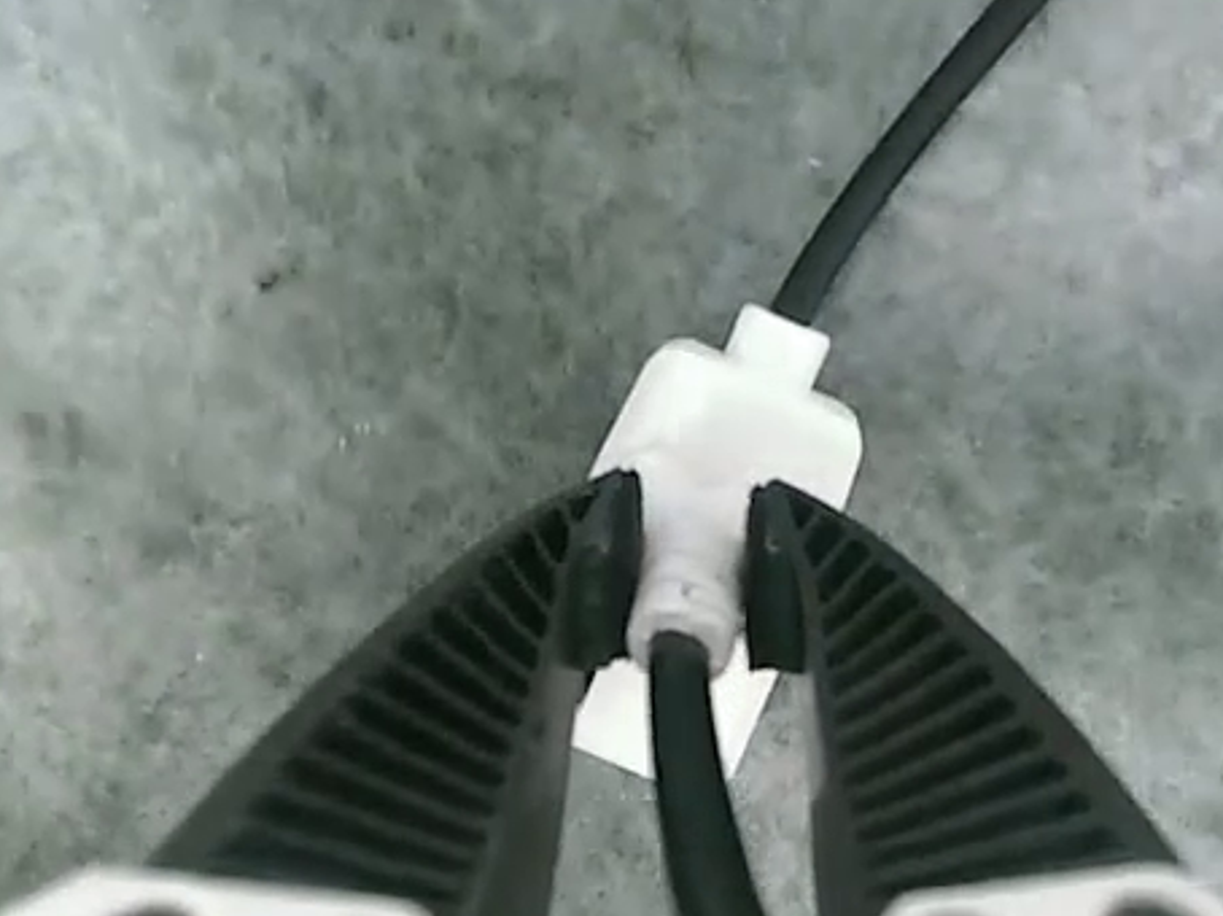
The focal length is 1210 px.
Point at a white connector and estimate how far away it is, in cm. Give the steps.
Pixel: (712, 427)
Opposite edges: (609, 758), (786, 318)
Apparent size = sqrt((786 - 609)^2 + (758 - 318)^2) = 474 px
True size: about 5.1 cm
Depth = focal length * true size / apparent size = 1210 * 5.1 / 474 = 13.0 cm
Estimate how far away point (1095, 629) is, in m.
0.15
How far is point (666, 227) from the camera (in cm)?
14.0
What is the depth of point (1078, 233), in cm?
13.9
